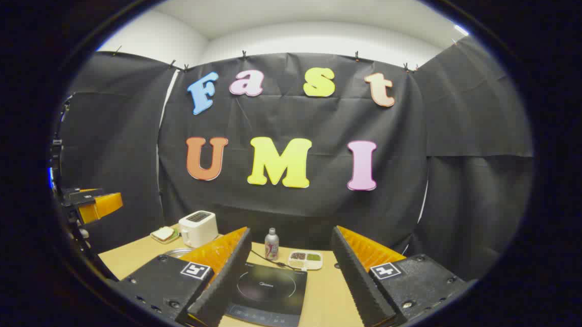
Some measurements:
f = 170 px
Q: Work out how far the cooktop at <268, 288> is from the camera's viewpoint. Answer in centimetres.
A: 39.8 centimetres.
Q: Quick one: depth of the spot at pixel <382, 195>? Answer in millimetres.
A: 787 millimetres.
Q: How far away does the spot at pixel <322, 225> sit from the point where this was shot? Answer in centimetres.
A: 83.4 centimetres.
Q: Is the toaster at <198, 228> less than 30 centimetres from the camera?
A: Nope.
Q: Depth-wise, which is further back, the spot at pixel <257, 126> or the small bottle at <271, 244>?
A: The spot at pixel <257, 126>.
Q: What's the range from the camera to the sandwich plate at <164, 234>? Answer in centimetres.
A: 60.5 centimetres.
